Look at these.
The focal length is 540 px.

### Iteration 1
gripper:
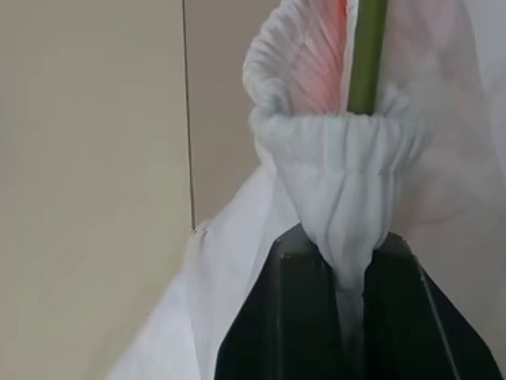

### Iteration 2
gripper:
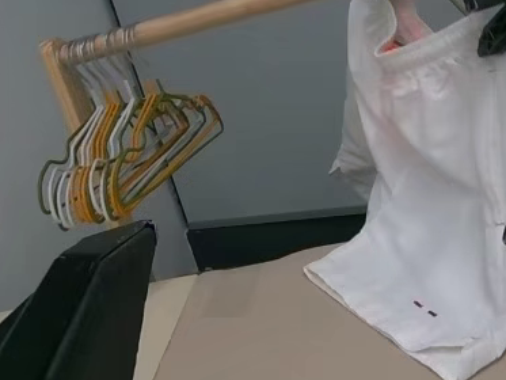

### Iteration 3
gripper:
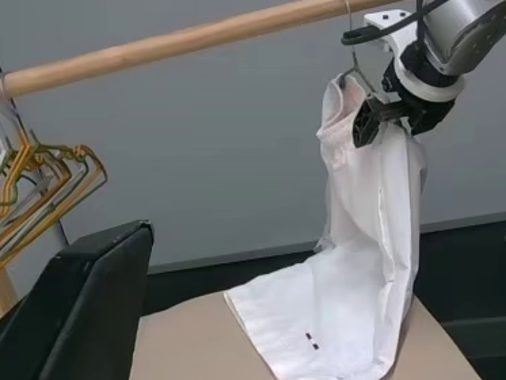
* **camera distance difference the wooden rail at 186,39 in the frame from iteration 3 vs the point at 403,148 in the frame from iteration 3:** 5 in
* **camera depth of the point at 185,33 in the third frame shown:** 25 in
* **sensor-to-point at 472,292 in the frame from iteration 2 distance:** 19 in
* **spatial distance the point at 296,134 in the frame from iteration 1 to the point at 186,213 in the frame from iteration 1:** 9 in
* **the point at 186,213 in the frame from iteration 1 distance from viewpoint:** 12 in
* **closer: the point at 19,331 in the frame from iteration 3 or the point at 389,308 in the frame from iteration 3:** the point at 19,331 in the frame from iteration 3
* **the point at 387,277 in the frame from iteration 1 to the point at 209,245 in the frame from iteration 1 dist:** 7 in
